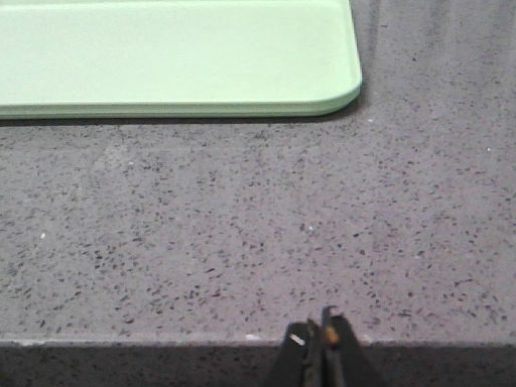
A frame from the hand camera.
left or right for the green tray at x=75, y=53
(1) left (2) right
1
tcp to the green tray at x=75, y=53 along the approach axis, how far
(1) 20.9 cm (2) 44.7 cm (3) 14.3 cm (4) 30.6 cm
4
